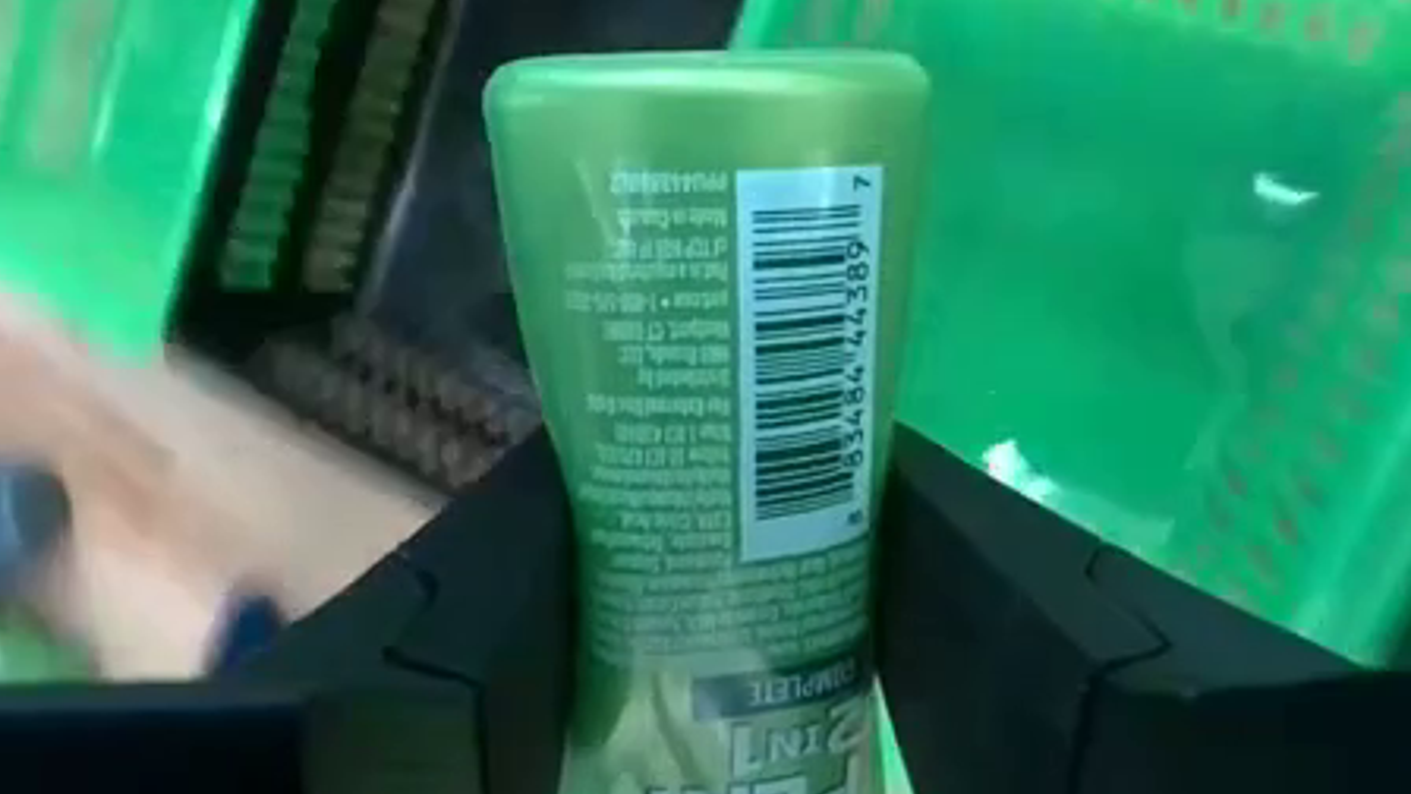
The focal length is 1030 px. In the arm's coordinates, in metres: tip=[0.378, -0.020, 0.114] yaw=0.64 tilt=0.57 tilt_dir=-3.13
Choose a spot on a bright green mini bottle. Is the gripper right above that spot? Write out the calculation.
Bright green mini bottle: at (716, 370)
Spot straight below the gripper: (736, 477)
Offset right in the picture ≈ 0.011 m
Offset up in the picture ≈ 0.015 m
Picture right, in the arm's axes = (cos(yaw), sin(yaw)) = (cos(0.64), sin(0.64)) = (0.802, 0.597)
Picture up, in the arm's axes = (-sin(yaw), cos(yaw)) = (-0.597, 0.802)
Move = offset right × picture right + offset up × picture up = 0.011 × (0.802, 0.597) + 0.015 × (-0.597, 0.802) = (0.000, 0.019) m
New position = tip + move = (0.378, -0.020) + (0.000, 0.019) = (0.378, -0.001) m
Distance to move = √(0.000² + 0.019²) = 0.019 m
Lined up (within 0.02 m)? 0.019 < 0.02, so yes
